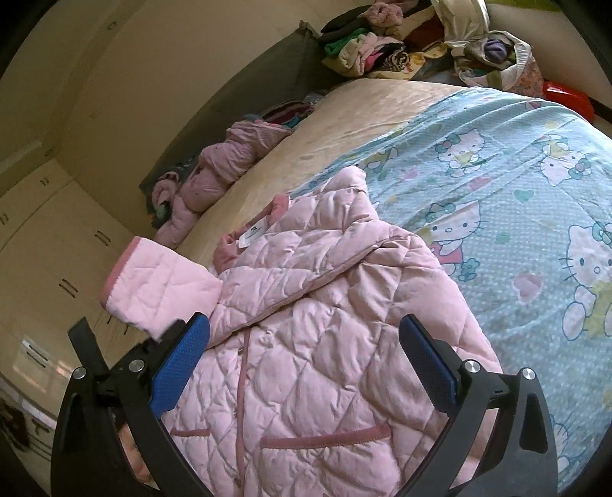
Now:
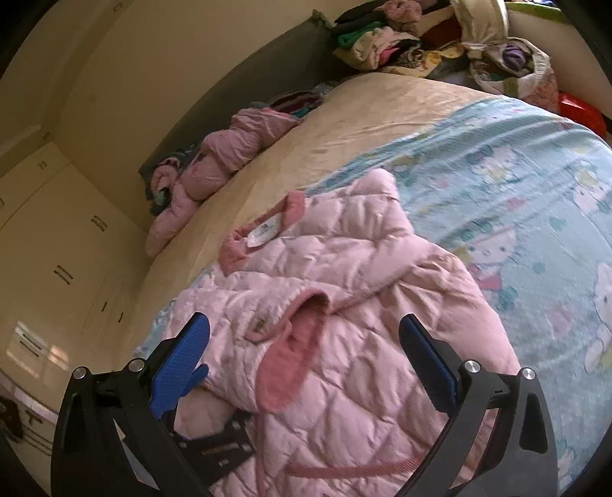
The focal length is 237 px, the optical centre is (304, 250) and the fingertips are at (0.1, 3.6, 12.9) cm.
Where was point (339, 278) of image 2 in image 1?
[310, 263]
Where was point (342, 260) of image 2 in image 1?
[314, 248]
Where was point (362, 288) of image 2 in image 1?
[327, 268]
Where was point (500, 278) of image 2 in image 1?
[461, 251]
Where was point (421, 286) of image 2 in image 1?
[381, 263]
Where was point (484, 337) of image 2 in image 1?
[439, 303]
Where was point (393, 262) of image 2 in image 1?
[356, 244]
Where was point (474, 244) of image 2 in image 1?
[437, 224]
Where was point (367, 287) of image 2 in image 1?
[331, 267]
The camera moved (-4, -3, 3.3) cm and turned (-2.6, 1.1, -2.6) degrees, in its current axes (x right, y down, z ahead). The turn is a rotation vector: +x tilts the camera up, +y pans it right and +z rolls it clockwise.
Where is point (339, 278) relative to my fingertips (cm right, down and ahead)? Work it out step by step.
In image 1: (310, 263)
Lens distortion: small
Without the rotation = (310, 263) rotated by (2.6, -1.1, 2.6) degrees = (305, 252)
Parallax in x = 305 − 339 = -34 px
Pixels from centre = 305 − 304 = 1 px
Depth = (focal length × move right − pixels from centre × move ahead) / parallax = (237 × (-4) − 1 × 3.3) / (-34) = (-948 − 3.3) / (-34) = -951.3 / (-34) = 28.0 cm
Right of the camera = (x − centre x) × depth / focal length = (339 − 304) × 28.0 / 237 = 4.1 cm
Down from the camera = (y − centre y) × depth / focal length = (278 − 250) × 28.0 / 237 = 3.3 cm
From the fingertips = (right, down, depth) − fingertips = (4.1, 3.3, 28.0) − (0.1, 3.6, 12.9) = (4.0, -0.3, 15.1) cm
Is that point where the fingertips would close? no
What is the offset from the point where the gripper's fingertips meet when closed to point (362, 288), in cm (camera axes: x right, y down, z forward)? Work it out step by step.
In image 1: (327, 268)
Lens distortion: small
Without the rotation = (327, 268) rotated by (2.6, -1.1, 2.6) degrees = (322, 258)
Parallax in x = 322 − 362 = -40 px
Pixels from centre = 322 − 304 = 18 px
Depth = (focal length × move right − pixels from centre × move ahead) / parallax = (237 × (-4) − 18 × 3.3) / (-40) = (-948 − 59.4) / (-40) = -1007.4 / (-40) = 25.2 cm
Right of the camera = (x − centre x) × depth / focal length = (362 − 304) × 25.2 / 237 = 6.2 cm
Down from the camera = (y − centre y) × depth / focal length = (288 − 250) × 25.2 / 237 = 4.0 cm
From the fingertips = (right, down, depth) − fingertips = (6.2, 4.0, 25.2) − (0.1, 3.6, 12.9) = (6.1, 0.4, 12.3) cm
Is that point where the fingertips would close? no
